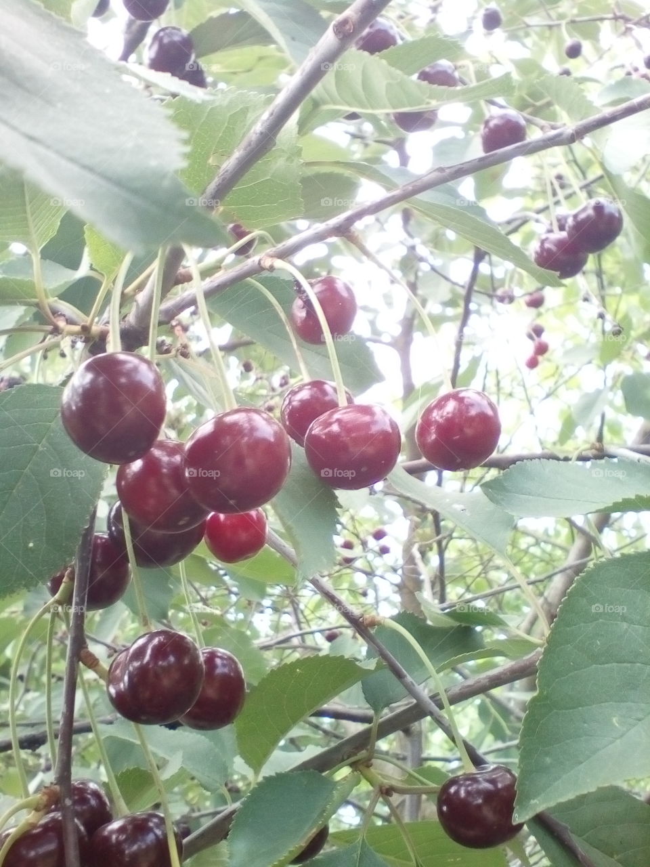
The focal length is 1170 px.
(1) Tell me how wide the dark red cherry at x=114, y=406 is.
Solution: approx. 1.9 cm
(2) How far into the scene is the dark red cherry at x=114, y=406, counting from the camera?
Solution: approx. 20.7 cm
